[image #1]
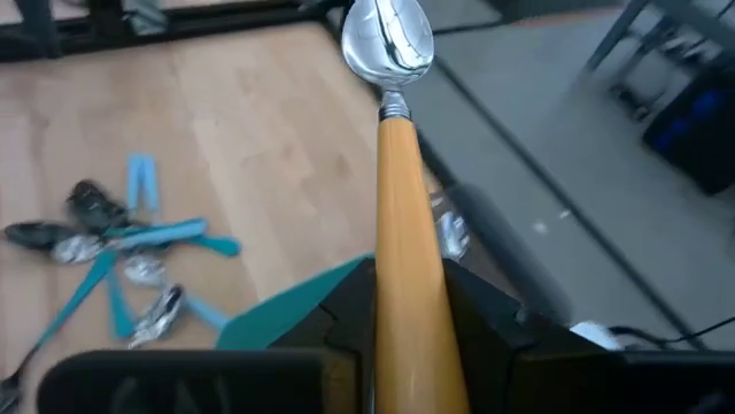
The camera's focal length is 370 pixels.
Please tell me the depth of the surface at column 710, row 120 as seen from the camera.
About 1.83 m.
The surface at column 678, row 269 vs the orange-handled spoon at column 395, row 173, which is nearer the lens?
The orange-handled spoon at column 395, row 173.
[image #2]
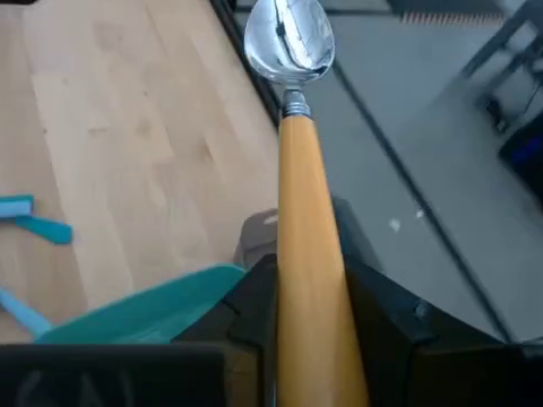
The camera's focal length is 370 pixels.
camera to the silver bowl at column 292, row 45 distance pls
About 0.17 m.
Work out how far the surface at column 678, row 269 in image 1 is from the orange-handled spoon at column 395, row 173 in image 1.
About 2.07 m.
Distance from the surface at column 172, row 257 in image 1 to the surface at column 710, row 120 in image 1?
About 2.43 m.
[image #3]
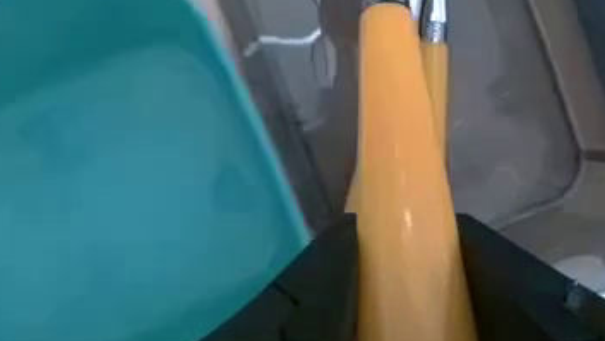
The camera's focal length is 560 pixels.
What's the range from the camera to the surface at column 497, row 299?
About 0.08 m.
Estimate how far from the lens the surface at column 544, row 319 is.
About 0.06 m.
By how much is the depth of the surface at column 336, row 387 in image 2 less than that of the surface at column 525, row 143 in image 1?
1.90 m.
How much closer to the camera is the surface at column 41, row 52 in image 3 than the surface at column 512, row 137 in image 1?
1.77 m.
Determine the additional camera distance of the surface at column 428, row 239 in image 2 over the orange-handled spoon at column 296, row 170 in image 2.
About 1.60 m.
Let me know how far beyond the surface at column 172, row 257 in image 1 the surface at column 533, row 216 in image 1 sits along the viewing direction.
About 1.25 m.
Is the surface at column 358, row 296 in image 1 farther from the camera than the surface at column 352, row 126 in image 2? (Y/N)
N.
